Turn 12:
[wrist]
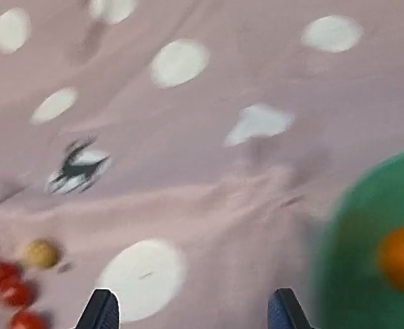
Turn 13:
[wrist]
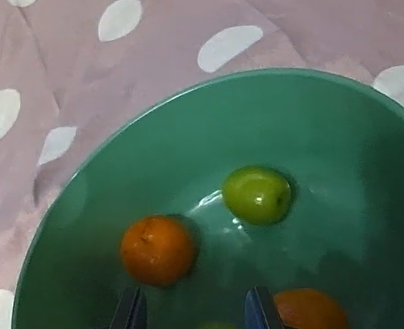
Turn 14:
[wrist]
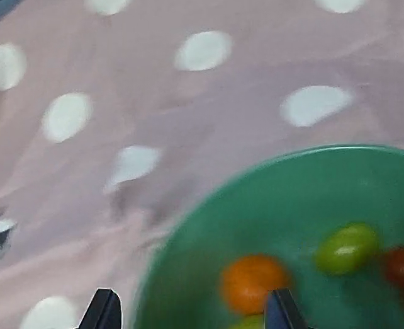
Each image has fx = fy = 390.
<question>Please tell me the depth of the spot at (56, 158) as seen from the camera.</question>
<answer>Approx. 465mm</answer>
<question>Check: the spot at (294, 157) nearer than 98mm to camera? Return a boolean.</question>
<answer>False</answer>
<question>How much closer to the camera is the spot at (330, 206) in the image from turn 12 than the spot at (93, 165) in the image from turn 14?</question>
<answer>168mm</answer>
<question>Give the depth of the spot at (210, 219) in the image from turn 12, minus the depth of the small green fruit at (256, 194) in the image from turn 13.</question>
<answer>82mm</answer>
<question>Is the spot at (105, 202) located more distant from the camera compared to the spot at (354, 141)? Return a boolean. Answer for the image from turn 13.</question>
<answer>True</answer>
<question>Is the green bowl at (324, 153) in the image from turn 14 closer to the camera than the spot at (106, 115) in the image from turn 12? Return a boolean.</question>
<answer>True</answer>
